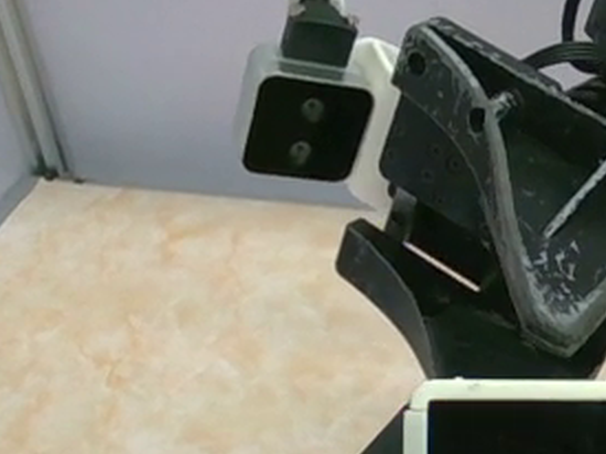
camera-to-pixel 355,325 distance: 777 mm
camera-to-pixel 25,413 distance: 742 mm
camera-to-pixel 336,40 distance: 343 mm
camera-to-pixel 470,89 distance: 280 mm
